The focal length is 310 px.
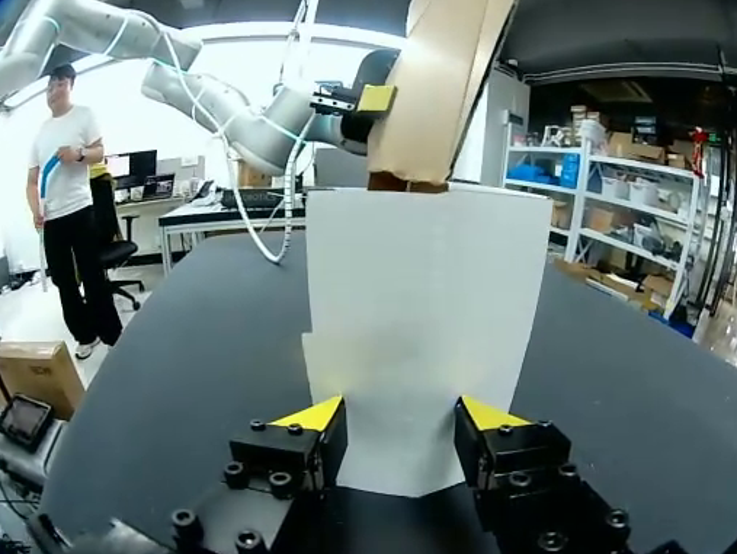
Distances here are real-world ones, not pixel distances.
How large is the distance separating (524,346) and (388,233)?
0.217 feet

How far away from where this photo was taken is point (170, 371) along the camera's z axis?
193mm

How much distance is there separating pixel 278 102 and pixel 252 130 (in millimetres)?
63

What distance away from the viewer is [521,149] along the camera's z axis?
2973mm

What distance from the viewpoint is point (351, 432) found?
0.111 meters

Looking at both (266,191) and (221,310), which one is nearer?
(221,310)

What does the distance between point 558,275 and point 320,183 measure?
2.752 m

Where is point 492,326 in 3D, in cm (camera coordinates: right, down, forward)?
(4.2, 1.7, 9.8)

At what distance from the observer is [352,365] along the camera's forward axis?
0.342 ft

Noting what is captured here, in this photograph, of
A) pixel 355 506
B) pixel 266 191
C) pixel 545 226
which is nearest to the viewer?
pixel 545 226

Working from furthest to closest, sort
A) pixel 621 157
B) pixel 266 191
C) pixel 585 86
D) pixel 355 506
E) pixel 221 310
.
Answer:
pixel 585 86 → pixel 621 157 → pixel 266 191 → pixel 221 310 → pixel 355 506

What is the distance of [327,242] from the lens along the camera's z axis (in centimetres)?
9.5

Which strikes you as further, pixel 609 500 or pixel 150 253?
pixel 150 253

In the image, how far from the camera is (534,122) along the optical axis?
3274mm

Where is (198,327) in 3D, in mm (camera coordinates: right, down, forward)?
(-166, 46, 262)

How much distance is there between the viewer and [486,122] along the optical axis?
3158mm

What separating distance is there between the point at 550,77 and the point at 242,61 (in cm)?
353.7

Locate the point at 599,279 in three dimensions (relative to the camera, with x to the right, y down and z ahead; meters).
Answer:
(1.914, 0.000, 2.029)

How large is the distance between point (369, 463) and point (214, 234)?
1450 millimetres

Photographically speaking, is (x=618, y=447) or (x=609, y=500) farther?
(x=618, y=447)

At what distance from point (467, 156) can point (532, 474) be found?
3.889 meters

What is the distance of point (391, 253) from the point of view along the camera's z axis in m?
0.092

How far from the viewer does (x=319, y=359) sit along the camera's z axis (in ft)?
0.352
